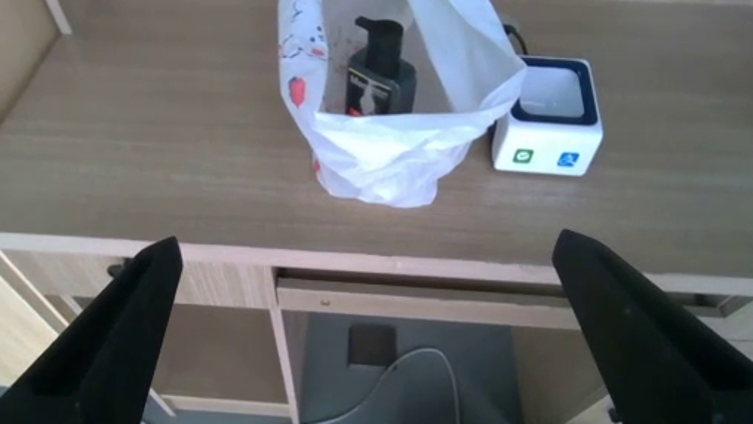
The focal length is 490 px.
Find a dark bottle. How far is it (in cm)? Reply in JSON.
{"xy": [381, 74], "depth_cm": 43.3}
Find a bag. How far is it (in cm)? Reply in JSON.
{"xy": [384, 156], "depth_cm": 38.9}
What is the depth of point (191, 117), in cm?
55.0
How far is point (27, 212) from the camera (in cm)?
47.2
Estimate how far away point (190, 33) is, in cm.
64.4
